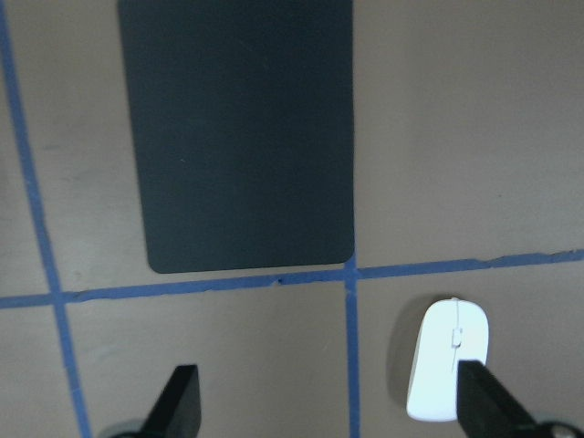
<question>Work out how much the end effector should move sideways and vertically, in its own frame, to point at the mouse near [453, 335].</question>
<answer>The gripper should go 12 cm to the right and 6 cm down.</answer>
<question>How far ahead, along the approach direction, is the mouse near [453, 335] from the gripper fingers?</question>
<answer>That'd be 18 cm.</answer>
